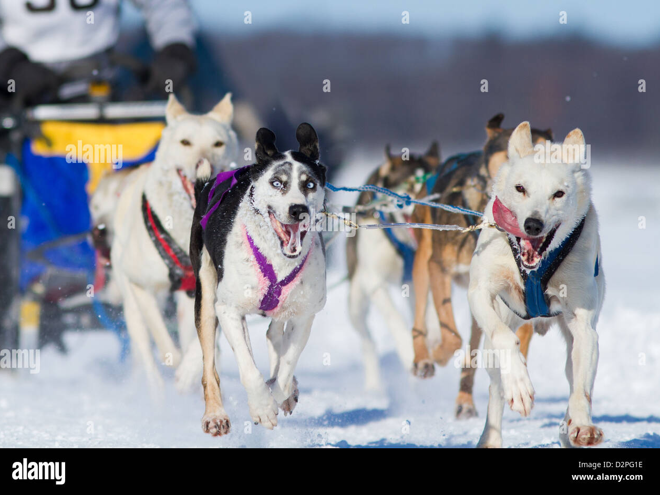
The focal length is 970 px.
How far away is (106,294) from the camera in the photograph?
4489 mm

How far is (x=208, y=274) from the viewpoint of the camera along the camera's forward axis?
2.98m

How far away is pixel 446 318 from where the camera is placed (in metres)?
3.74

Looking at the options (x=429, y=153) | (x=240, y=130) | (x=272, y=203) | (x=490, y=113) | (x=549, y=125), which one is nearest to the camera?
(x=272, y=203)

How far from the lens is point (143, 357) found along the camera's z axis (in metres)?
3.74

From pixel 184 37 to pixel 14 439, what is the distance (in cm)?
249

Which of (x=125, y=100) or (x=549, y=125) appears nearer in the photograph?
(x=125, y=100)

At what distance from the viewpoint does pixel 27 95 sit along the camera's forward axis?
4691 mm

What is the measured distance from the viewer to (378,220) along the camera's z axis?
14.4ft

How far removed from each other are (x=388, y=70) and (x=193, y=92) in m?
18.2

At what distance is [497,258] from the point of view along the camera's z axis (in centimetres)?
273

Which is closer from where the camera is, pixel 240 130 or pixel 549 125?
pixel 240 130

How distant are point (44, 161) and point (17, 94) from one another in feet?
1.13

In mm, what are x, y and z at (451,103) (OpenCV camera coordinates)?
(2851, -3395, 22852)

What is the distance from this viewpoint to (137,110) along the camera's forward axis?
4736mm

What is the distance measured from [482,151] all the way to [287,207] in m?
1.44

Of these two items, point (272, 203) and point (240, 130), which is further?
point (240, 130)

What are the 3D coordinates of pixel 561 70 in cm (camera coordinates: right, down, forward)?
(567, -432, 2372)

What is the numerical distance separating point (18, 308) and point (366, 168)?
12.9 metres

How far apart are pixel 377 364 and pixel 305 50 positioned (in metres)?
21.9

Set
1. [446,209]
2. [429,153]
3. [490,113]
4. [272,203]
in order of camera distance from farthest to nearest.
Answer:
[490,113], [429,153], [446,209], [272,203]

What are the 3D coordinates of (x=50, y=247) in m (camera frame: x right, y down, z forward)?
(-1.33, 0.00, 4.60)

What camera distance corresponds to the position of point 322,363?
5.29m
